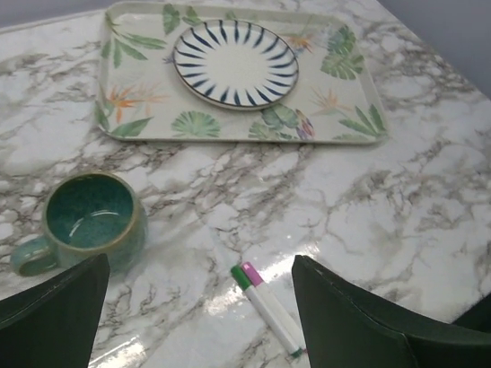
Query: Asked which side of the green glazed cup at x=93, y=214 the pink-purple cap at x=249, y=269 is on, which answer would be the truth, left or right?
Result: right
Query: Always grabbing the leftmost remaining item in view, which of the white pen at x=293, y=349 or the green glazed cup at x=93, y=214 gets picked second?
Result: the white pen
